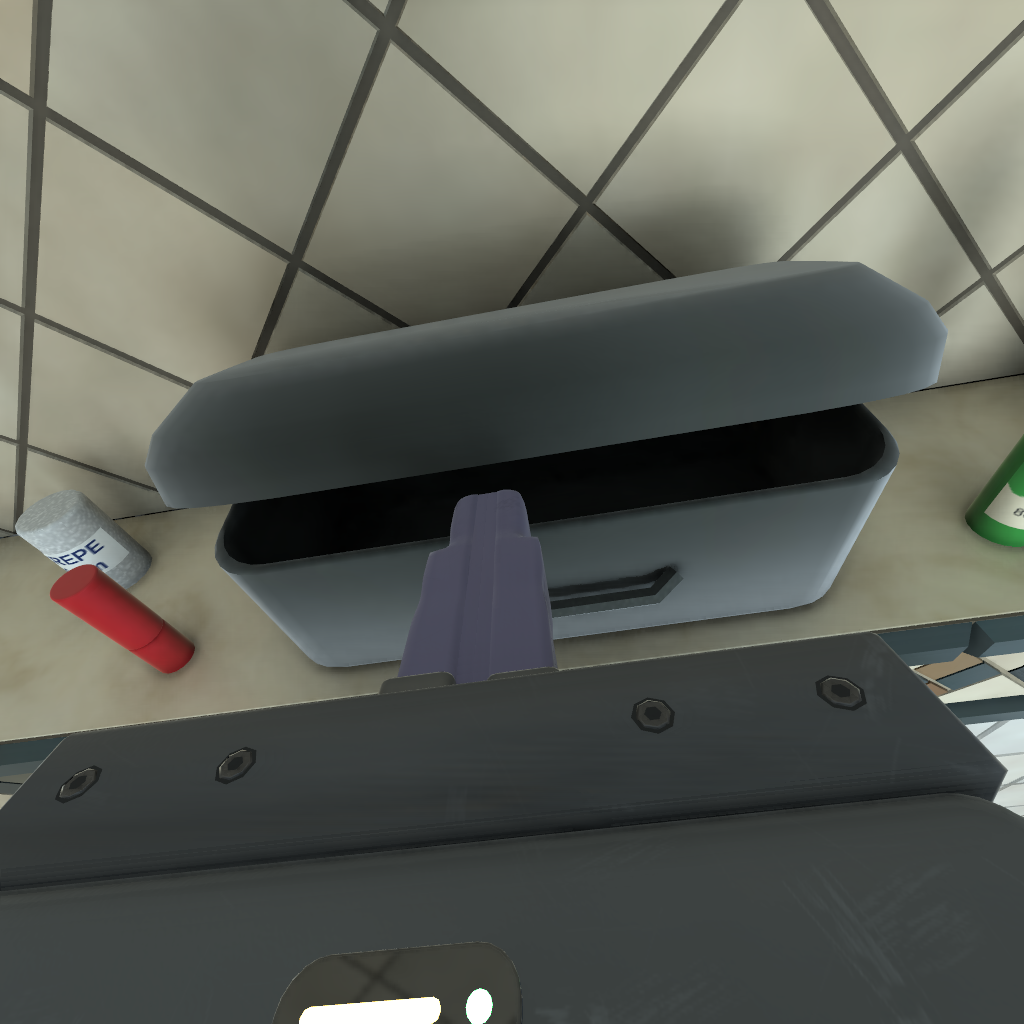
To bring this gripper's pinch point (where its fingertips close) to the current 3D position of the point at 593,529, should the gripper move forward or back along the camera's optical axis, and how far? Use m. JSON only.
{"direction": "forward", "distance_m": 0.028}

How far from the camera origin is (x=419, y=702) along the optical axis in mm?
64

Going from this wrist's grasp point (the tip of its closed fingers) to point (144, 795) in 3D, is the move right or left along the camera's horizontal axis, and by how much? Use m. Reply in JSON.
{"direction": "left", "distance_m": 0.038}

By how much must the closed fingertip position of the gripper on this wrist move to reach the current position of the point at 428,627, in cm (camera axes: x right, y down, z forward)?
(-1.1, 2.0, -5.6)

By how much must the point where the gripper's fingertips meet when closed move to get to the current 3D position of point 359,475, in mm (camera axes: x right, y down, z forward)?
(-43, -14, 5)

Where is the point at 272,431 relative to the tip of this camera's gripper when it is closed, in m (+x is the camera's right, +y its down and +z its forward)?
(-0.070, -0.028, 0.002)

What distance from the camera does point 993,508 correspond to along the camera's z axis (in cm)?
23.4

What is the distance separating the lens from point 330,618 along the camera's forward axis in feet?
0.698

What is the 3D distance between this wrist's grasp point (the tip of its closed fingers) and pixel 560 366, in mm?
51

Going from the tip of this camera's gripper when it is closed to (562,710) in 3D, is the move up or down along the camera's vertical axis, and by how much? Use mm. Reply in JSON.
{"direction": "down", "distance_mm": 21}

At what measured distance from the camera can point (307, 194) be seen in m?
0.224

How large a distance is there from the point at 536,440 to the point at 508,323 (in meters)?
0.049

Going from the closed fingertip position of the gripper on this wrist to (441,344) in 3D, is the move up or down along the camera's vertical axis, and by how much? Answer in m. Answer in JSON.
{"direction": "up", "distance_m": 0.056}

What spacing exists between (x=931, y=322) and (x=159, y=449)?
24.3 cm

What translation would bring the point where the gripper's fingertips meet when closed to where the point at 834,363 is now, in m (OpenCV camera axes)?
(0.099, -0.046, -0.010)

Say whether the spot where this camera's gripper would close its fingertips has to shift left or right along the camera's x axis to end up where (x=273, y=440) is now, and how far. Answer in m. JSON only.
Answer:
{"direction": "left", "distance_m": 0.069}

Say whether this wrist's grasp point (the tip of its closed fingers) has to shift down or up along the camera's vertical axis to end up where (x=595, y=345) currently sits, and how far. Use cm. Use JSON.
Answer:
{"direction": "up", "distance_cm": 5.3}

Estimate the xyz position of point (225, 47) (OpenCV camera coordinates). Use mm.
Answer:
(-109, -177, 188)

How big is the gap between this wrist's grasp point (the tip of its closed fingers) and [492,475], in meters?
0.156
